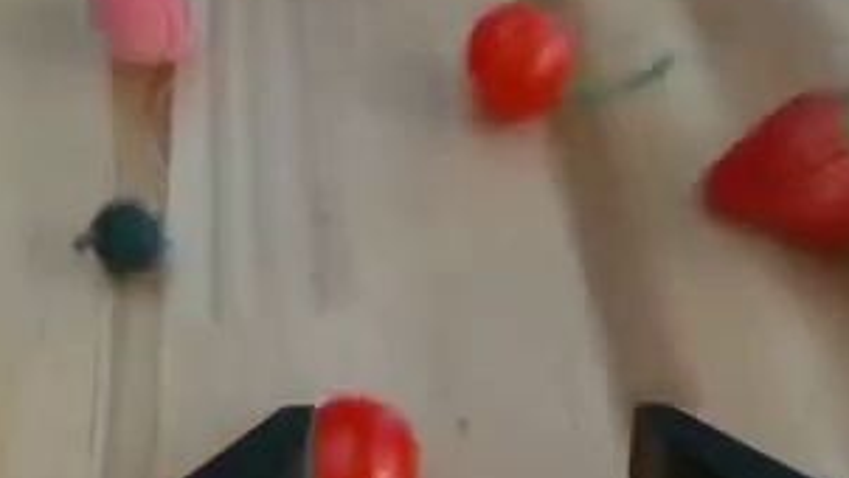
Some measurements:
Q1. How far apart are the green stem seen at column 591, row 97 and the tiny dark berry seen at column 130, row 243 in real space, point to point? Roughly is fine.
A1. 115mm

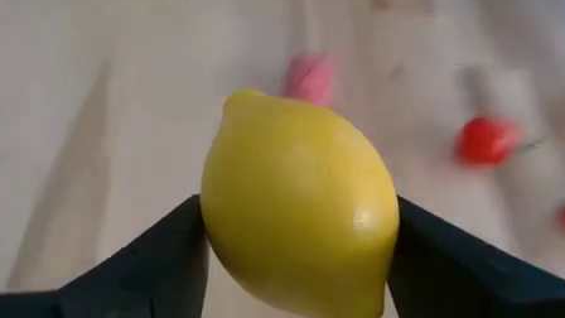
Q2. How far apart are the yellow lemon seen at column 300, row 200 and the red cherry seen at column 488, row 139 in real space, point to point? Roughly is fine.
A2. 153mm

